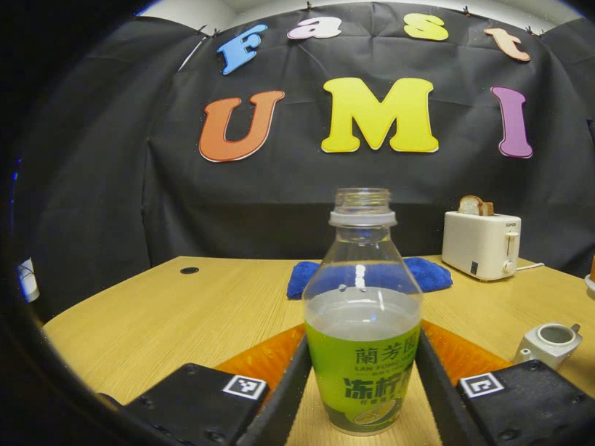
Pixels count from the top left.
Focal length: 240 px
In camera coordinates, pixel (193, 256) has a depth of 76.2 cm.
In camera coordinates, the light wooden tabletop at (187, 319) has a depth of 28.9 cm.
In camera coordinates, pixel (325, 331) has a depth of 9.2 cm.
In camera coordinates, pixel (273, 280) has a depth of 46.8 cm.
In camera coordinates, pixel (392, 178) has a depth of 57.7 cm.
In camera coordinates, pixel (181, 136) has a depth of 72.4 cm.
